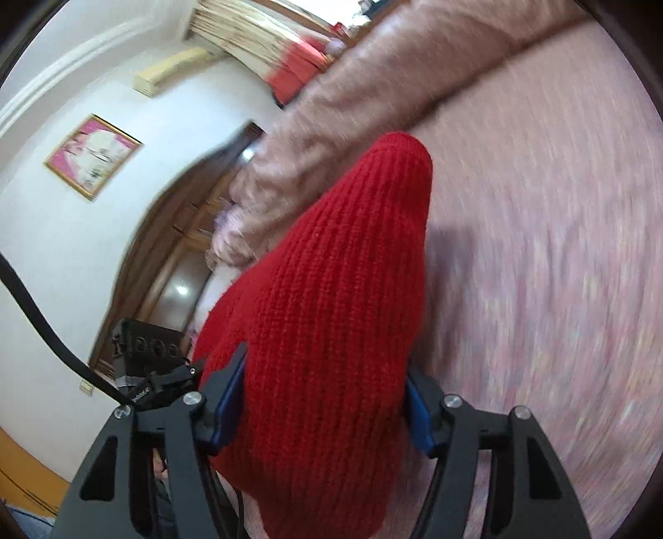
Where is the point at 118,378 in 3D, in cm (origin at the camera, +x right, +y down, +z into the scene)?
(-19.6, 9.2, 17.6)

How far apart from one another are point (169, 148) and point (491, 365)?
204.0cm

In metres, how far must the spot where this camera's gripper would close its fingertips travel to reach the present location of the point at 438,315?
0.095

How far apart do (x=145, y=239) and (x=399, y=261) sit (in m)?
1.586

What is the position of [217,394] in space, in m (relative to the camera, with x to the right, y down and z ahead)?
(-0.035, 0.038, 0.076)

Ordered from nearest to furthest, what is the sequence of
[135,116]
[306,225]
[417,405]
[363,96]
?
[417,405] → [306,225] → [363,96] → [135,116]

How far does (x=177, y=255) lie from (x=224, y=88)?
170.5 centimetres

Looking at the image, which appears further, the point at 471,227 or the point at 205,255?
the point at 205,255

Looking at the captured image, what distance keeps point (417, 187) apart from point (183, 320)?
4.539 feet

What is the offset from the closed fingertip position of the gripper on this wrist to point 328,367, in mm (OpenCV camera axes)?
(1, -8, -47)

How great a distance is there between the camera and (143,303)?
1177 mm

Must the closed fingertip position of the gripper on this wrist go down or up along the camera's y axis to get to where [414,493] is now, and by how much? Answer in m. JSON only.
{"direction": "down", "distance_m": 0.092}

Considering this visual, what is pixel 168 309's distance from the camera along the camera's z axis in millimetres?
1209

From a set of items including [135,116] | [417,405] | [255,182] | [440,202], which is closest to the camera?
[417,405]

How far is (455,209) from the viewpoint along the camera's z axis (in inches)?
7.98

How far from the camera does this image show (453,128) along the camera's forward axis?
0.842ft

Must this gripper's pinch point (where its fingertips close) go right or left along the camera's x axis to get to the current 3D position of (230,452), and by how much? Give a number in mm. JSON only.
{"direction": "left", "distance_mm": 36}

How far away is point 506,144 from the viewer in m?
0.170

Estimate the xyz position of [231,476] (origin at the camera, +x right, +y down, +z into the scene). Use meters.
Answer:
(-0.037, 0.080, 0.079)

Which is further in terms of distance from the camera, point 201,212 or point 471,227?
point 201,212

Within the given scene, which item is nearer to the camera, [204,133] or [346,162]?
[346,162]

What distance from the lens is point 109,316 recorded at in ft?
3.424

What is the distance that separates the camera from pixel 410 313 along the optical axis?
98 mm

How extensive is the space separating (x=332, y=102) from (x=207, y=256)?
44.21 inches

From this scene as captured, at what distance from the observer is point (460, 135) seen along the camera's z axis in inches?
9.44

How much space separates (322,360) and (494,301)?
0.124m

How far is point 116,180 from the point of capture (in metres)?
1.179
